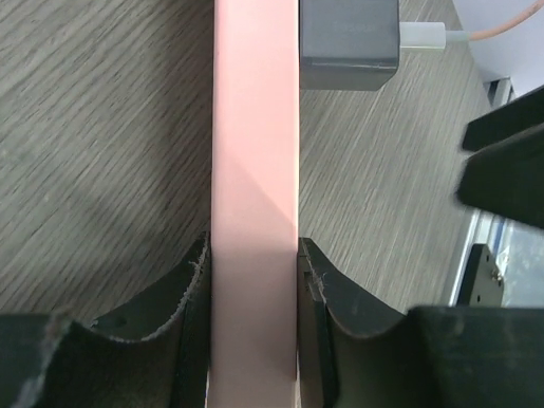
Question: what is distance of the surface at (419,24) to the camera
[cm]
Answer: 13.9 centimeters

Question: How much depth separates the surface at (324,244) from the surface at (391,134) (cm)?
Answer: 5.4 centimeters

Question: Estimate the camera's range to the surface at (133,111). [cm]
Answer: 14.0 centimeters

